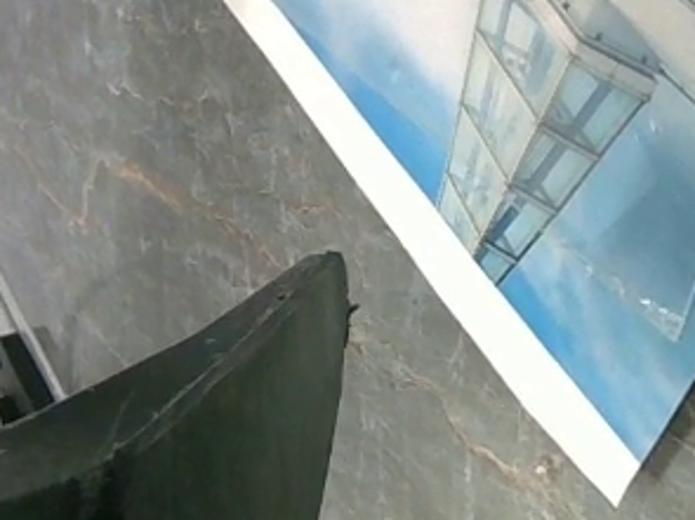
Input: From the camera, how far is the spot at (x=481, y=464)?
[1] 23 cm
[2] 36 cm
[3] 57 cm
Output: [1] 23 cm
Input: The spot at (x=250, y=325) is how far from the camera?
[1] 20 cm
[2] 12 cm
Output: [2] 12 cm
Input: What distance is the spot at (x=97, y=344) from the camera at?
[1] 125 cm
[2] 89 cm
[3] 45 cm
[4] 63 cm
Output: [3] 45 cm
